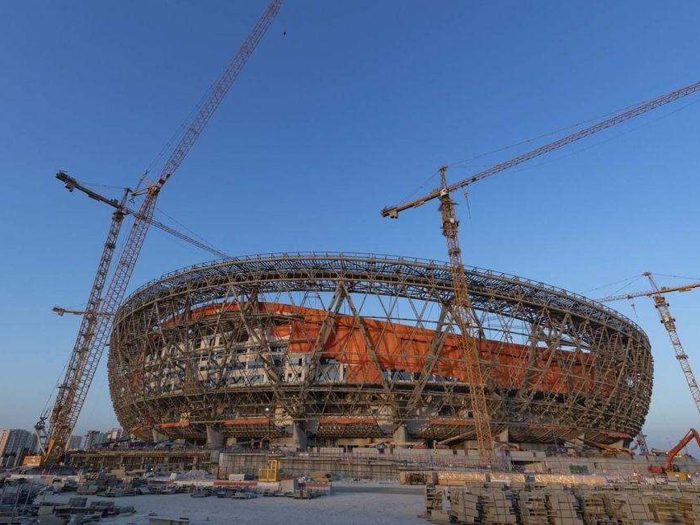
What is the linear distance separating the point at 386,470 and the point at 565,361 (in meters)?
29.8

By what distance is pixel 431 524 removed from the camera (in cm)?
1443

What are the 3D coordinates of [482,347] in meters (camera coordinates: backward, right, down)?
(-47.47, 14.96, 9.67)

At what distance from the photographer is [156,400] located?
48146 mm

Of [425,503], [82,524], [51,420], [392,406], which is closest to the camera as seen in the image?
[82,524]

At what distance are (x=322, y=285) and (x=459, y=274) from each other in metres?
15.3

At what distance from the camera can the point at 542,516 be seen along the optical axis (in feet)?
43.3

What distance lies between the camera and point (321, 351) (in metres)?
43.1

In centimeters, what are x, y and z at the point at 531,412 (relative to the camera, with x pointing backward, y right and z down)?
(-4867, 2094, 1743)

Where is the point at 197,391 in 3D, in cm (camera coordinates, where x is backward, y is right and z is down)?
(-4448, -1633, 1381)

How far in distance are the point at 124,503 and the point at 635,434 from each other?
226 feet

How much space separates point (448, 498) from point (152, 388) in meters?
43.3

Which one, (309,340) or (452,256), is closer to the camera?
(309,340)

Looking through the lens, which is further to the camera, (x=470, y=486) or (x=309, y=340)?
(x=309, y=340)

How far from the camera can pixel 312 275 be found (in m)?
45.4

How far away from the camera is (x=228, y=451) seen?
38.9 meters

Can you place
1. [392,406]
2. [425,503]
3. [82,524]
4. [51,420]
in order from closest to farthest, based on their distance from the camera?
[82,524]
[425,503]
[392,406]
[51,420]

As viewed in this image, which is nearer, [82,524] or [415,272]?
[82,524]

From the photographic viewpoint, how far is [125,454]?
4279 cm

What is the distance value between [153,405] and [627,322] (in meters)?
63.4

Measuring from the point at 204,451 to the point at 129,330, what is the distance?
904 inches

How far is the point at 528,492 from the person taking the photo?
52.3ft

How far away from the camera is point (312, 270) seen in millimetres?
45447
